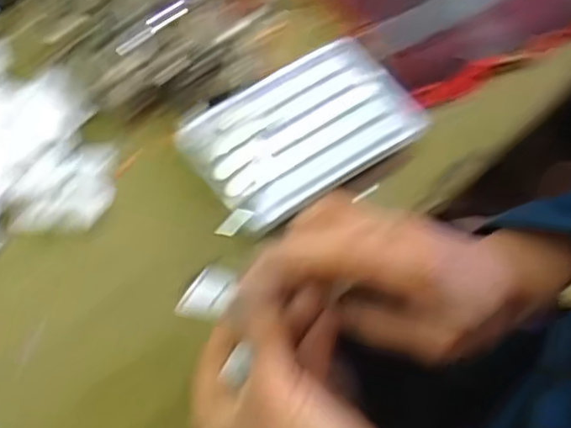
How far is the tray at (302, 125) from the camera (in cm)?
45.3
